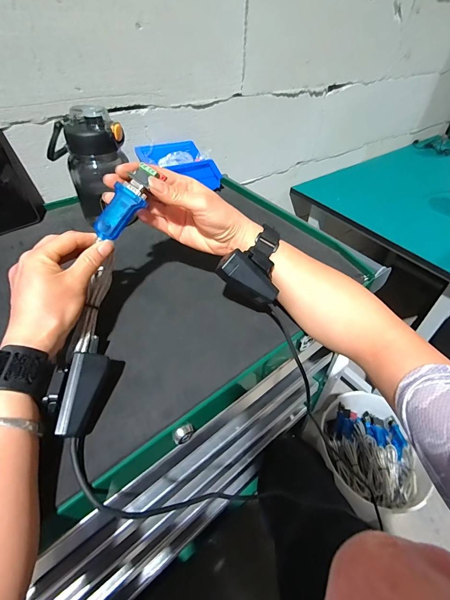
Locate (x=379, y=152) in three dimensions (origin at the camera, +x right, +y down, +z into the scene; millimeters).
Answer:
(608, -578, 1145)

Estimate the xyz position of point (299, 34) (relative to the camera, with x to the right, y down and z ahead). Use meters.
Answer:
(0.170, -0.603, 0.664)

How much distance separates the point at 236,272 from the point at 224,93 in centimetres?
51.0

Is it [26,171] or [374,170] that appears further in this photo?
[374,170]

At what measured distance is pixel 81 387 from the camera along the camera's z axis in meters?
0.278

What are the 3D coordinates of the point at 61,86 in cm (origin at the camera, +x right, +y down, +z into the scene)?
(-25.1, -33.0, 47.8)

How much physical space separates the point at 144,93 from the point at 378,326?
1.816 ft

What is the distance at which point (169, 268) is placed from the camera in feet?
1.487

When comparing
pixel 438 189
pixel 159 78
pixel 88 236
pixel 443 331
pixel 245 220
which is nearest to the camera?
pixel 88 236

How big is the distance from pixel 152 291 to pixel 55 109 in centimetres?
34.6

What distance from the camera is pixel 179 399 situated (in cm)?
31.0

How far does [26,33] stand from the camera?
422 millimetres

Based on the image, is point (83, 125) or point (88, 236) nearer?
point (88, 236)

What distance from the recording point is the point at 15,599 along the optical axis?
0.669 ft

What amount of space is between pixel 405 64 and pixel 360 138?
0.255m

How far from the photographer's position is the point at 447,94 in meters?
1.218

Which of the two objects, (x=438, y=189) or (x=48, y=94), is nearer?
(x=48, y=94)

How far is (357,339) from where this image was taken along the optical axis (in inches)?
13.29

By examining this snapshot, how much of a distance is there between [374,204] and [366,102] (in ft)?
1.144

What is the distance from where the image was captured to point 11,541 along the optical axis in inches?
8.13

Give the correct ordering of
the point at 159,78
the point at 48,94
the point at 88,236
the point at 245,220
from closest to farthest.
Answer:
the point at 88,236, the point at 245,220, the point at 48,94, the point at 159,78

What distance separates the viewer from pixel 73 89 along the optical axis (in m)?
0.488

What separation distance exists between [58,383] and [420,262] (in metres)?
0.776
